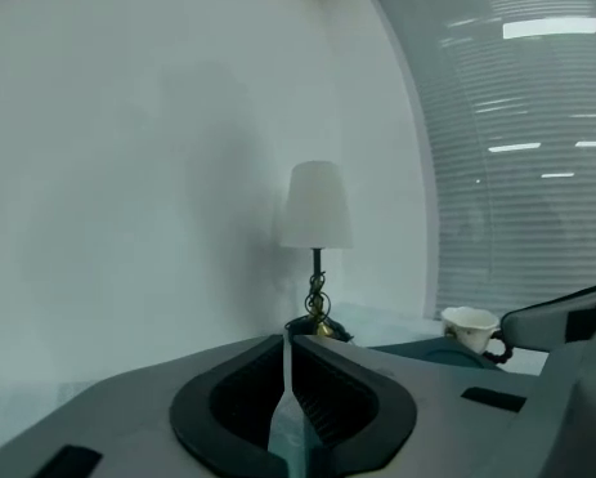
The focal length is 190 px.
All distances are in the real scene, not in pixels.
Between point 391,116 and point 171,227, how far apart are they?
698 millimetres

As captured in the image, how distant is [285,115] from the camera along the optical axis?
0.478 metres

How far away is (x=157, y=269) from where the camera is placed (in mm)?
266

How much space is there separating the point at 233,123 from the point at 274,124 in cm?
12.3

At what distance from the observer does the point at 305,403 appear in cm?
8.6

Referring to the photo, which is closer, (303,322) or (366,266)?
(303,322)

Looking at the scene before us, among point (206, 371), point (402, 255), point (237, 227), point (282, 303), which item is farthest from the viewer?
point (402, 255)

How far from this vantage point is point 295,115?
50.7cm

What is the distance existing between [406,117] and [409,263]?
0.452m

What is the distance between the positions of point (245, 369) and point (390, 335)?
1.497 ft

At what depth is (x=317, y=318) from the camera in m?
0.398

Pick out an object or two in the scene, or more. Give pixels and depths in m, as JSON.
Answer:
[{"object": "white shade", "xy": [314, 208], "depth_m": 0.358}]

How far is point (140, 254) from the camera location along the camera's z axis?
0.247 m

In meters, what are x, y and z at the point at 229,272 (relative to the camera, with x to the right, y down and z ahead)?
(-0.134, 0.066, 0.364)

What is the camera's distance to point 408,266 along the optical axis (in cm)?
53.6

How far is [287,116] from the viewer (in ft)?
1.587

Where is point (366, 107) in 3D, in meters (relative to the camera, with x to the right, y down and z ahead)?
(0.248, -0.465, 0.603)

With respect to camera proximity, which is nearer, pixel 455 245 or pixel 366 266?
pixel 455 245
